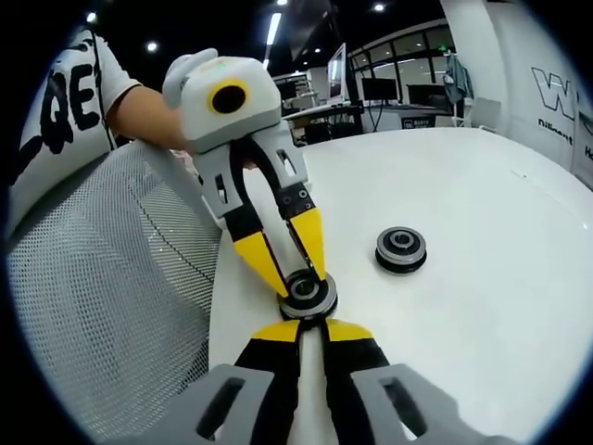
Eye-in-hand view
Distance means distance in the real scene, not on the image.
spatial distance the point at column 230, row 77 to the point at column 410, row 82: 4106 mm
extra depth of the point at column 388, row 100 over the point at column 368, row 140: 1522 mm
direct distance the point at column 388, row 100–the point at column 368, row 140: 2285 mm
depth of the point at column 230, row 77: 83 mm
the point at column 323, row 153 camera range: 474 mm
